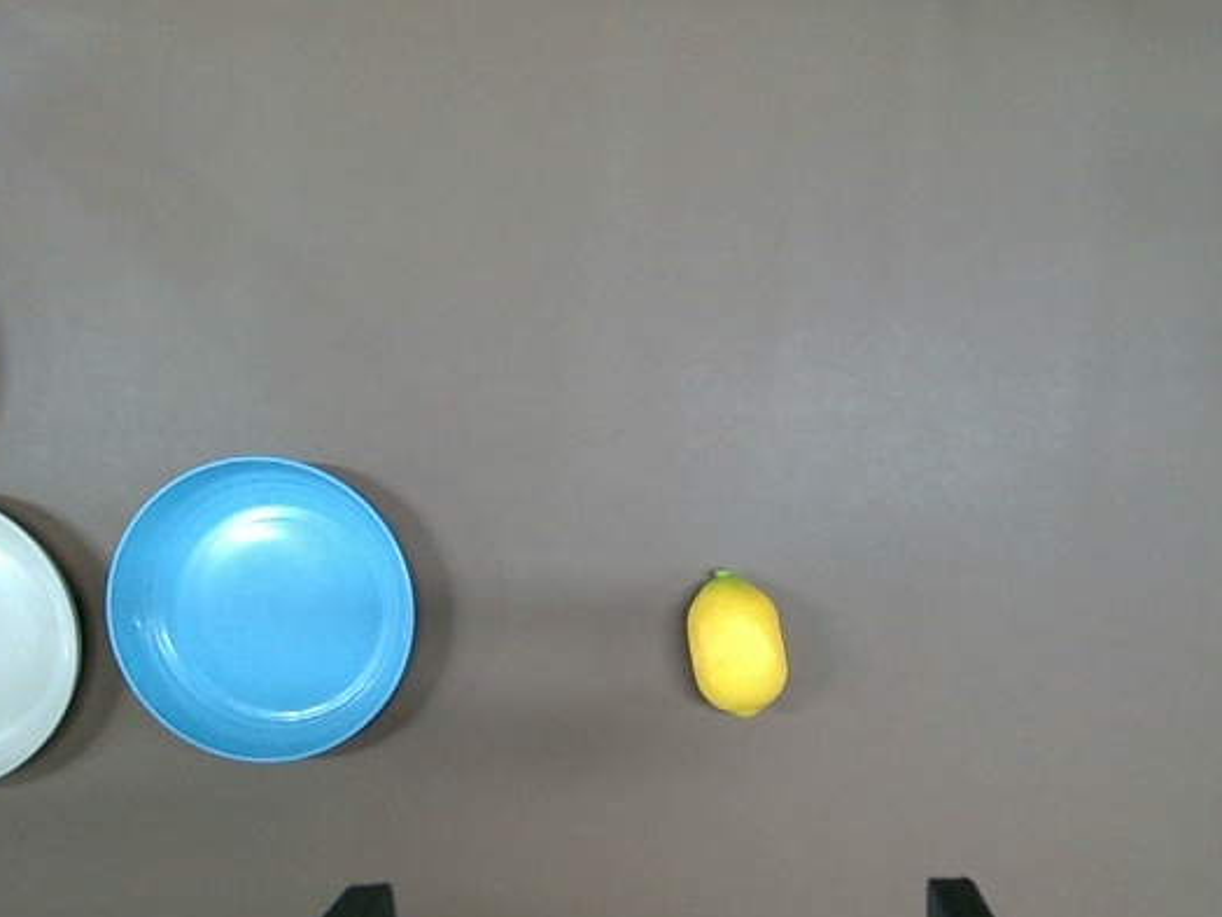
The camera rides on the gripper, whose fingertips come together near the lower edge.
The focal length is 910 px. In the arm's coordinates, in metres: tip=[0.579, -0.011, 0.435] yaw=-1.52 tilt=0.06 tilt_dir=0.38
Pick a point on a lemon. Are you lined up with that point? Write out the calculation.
Lemon: pixel (735, 642)
Going straight down, the gripper lands at: (712, 626)
Gap right in the picture ≈ 0.015 m
Gap up in the picture ≈ -0.009 m
Picture right, in the arm's axes = (cos(yaw), sin(yaw)) = (cos(-1.52), sin(-1.52)) = (0.051, -0.999)
Picture up, in the arm's axes = (-sin(yaw), cos(yaw)) = (0.999, 0.051)
Move = gap right · picture right + gap up · picture up = 0.015 · (0.051, -0.999) + (-0.009) · (0.999, 0.051) = (-0.008, -0.015) m
Target = tip + move = (0.579, -0.011) + (-0.008, -0.015) = (0.571, -0.026) m
Distance to move = √((-0.008)² + (-0.015)²) = 0.017 m
Lined up (within 0.02 m)? 0.017 < 0.02, so yes
